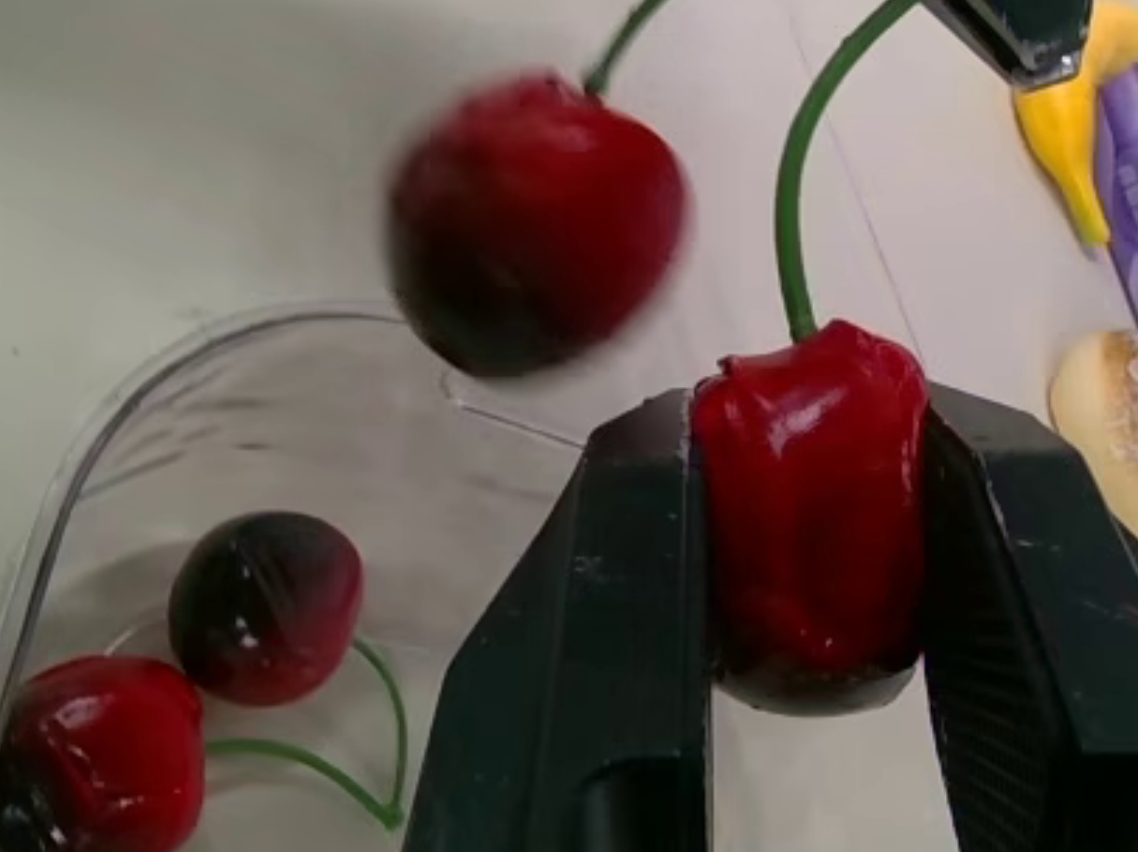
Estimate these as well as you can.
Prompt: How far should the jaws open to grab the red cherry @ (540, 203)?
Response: around 2.6 centimeters

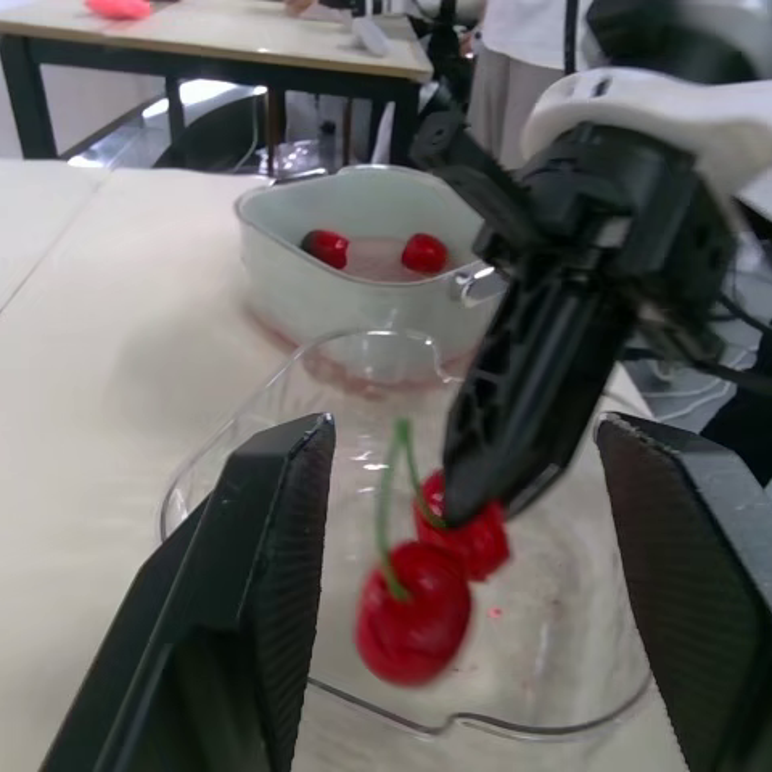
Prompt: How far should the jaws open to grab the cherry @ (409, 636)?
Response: around 2.5 centimeters

